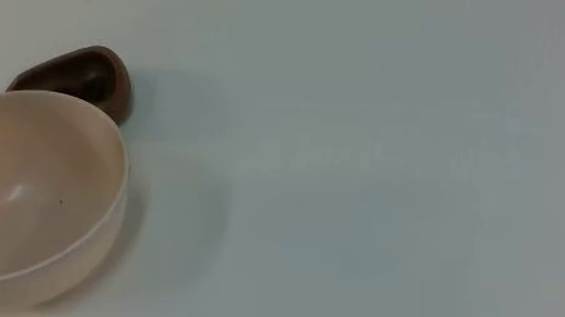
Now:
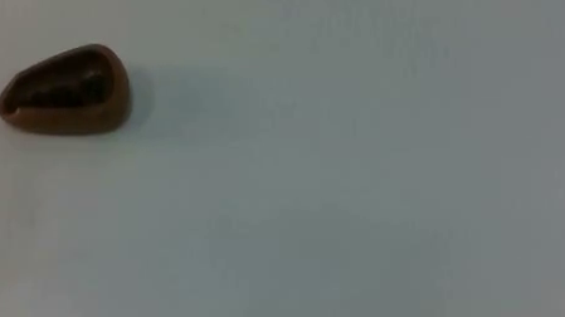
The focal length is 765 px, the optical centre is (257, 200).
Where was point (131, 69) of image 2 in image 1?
[132, 71]
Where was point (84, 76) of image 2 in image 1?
[87, 76]
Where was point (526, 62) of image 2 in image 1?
[525, 64]
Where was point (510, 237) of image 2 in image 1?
[512, 231]
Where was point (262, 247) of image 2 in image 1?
[263, 241]
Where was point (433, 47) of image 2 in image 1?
[433, 50]
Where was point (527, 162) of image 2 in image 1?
[528, 160]
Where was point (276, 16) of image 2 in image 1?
[277, 21]
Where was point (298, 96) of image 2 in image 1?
[299, 96]
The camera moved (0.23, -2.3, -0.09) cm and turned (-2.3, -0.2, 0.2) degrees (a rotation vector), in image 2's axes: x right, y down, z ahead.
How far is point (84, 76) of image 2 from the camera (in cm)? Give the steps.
Match in image 1: (87, 76)
Lens distortion: small
Without the rotation = (87, 76) rotated by (2.3, 0.2, -0.2) degrees = (88, 45)
Disparity in y = 45 - 76 = -31 px
Pixels from centre = 45 - 200 = -155 px
Depth = (focal length * move down - pixels from centre * move ahead) / disparity = (765 * (-2.3) - (-155) * (-0.09)) / (-31) = (-1759.5 - 13.95) / (-31) = -1773.45 / (-31) = 57.2 cm
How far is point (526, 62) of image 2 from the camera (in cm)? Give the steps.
Match in image 1: (525, 64)
Lens distortion: small
Without the rotation = (525, 64) rotated by (2.3, 0.2, -0.2) degrees = (530, 31)
Disparity in y = 31 - 62 = -31 px
Pixels from centre = 31 - 200 = -169 px
Depth = (focal length * move down - pixels from centre * move ahead) / disparity = (765 * (-2.3) - (-169) * (-0.09)) / (-31) = (-1759.5 - 15.21) / (-31) = -1774.71 / (-31) = 57.2 cm
